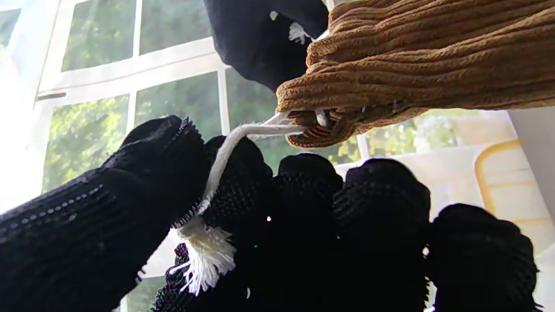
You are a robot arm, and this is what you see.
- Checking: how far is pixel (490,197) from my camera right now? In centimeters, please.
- 52.5 centimeters
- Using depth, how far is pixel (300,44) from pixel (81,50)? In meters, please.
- 0.625 meters
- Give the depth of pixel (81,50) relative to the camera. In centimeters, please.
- 74.1 centimeters
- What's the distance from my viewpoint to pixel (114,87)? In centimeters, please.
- 68.7 centimeters
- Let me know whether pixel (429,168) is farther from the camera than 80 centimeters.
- no
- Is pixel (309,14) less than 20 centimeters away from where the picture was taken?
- no
